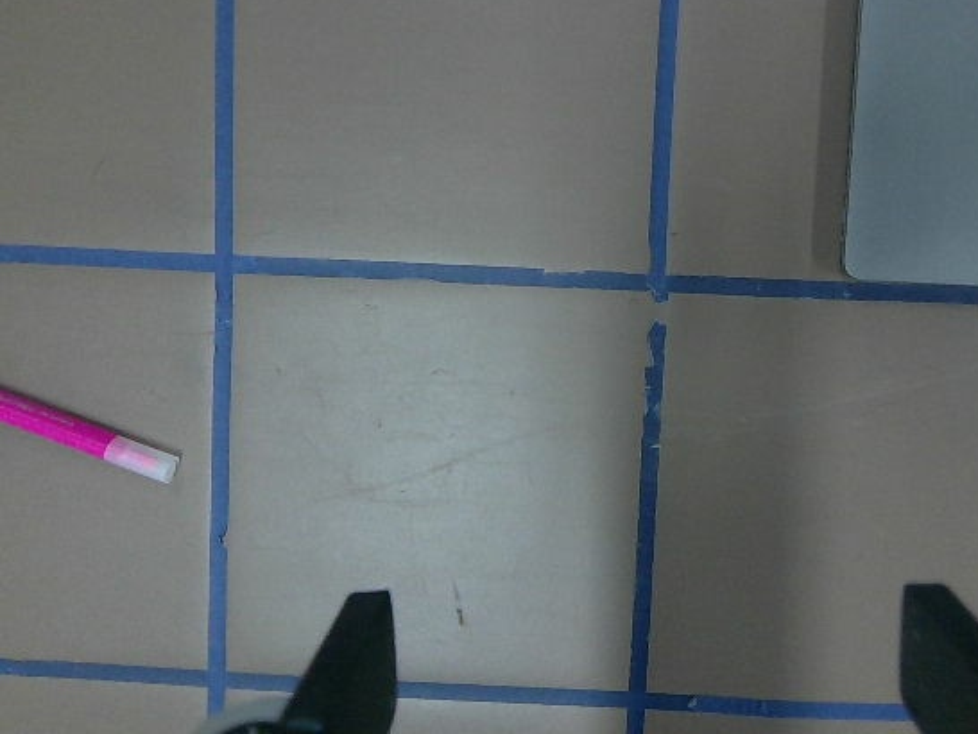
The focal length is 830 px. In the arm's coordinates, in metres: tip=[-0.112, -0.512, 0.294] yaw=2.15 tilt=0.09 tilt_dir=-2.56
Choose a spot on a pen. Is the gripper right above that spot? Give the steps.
Pen: at (38, 419)
Spot straight below the gripper: (605, 396)
Offset right in the image ≈ -0.314 m
Offset up in the image ≈ -0.006 m
Image right, in the arm's axes = (cos(yaw), sin(yaw)) = (cos(2.15), sin(2.15)) = (-0.547, 0.837)
Image up, in the arm's axes = (-sin(yaw), cos(yaw)) = (-0.837, -0.547)
Move = offset right × image right + offset up × image up = -0.314 × (-0.547, 0.837) + (-0.006) × (-0.837, -0.547) = (0.177, -0.260) m
New position = tip + move = (-0.112, -0.512) + (0.177, -0.260) = (0.065, -0.772) m
Distance to move = √(0.177² + (-0.260)²) = 0.315 m
Lined up (within 0.02 m)? 0.315 ≥ 0.02, so no
